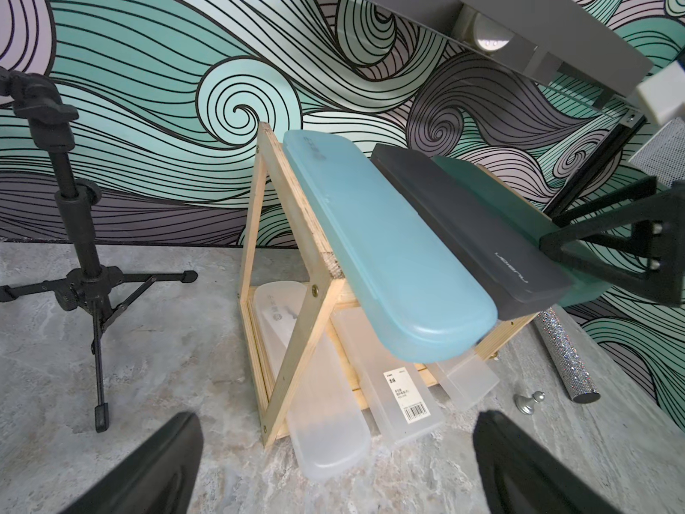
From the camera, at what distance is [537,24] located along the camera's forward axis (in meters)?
0.261

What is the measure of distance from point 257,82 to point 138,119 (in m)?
0.147

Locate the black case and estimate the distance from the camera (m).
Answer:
(480, 236), 0.232 m

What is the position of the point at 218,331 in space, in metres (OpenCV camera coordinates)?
(-0.154, 0.086, 0.352)

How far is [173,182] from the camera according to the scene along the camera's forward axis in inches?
15.81

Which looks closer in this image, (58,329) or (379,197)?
(379,197)

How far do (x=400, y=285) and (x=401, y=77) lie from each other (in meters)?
0.370

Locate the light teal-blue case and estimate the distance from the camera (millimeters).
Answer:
[376,249], 174 millimeters

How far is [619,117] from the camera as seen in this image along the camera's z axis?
62.7 centimetres

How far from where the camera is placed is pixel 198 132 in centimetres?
37.5

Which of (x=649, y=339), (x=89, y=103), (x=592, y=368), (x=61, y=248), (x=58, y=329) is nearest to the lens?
(x=58, y=329)

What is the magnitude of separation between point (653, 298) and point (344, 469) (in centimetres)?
27.6

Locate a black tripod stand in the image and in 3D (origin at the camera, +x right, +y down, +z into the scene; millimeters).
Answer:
(83,249), at (-221, -6, 242)

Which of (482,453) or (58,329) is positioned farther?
(58,329)

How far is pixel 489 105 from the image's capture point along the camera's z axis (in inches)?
19.87

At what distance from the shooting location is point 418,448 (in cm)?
33.7

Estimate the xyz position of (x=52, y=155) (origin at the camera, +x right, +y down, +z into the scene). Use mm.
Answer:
(-200, -66, 196)

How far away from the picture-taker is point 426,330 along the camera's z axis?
0.146 m

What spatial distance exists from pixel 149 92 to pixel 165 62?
3.8cm

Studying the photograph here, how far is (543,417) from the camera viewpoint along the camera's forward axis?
434mm

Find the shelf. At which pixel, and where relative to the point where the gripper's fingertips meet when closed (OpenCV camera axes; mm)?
(304, 360), offset (-25, 16, 105)
